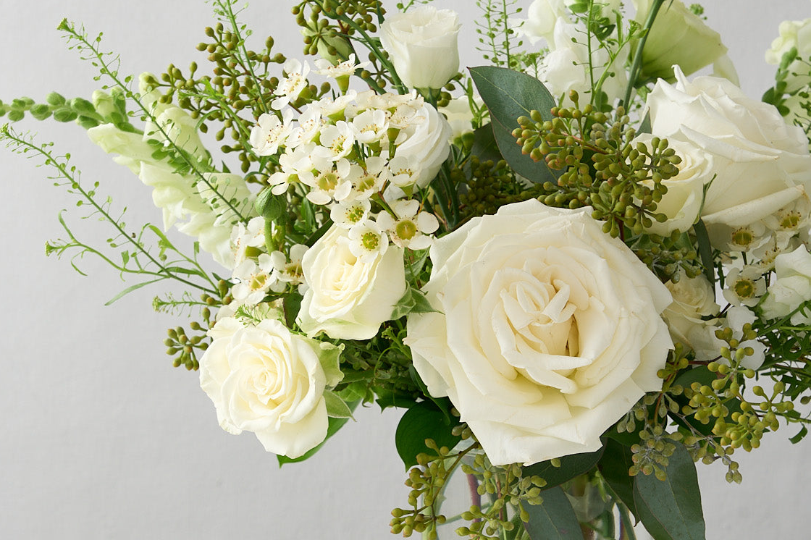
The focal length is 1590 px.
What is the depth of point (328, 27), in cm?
72.8
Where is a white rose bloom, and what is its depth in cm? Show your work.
Location: (539, 329)
Endpoints: (476, 218), (598, 442)
Apparent span = sqrt((598 - 476)^2 + (442 - 218)^2) = 255 px
Physical span: about 10.3 cm
Distance from the camera = focal length * physical span / apparent span = 1590 * 10.3 / 255 = 64.2 cm
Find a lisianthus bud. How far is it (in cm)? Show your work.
Location: (422, 45)
Endpoints: (410, 9), (439, 86)
Apparent span = sqrt((439 - 410)^2 + (86 - 9)^2) = 82 px
Physical span: about 3.7 cm
Distance from the camera = focal length * physical span / apparent span = 1590 * 3.7 / 82 = 71.7 cm
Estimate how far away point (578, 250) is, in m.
0.641
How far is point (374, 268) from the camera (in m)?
0.640
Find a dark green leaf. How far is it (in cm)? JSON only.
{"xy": [676, 517], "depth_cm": 68.0}
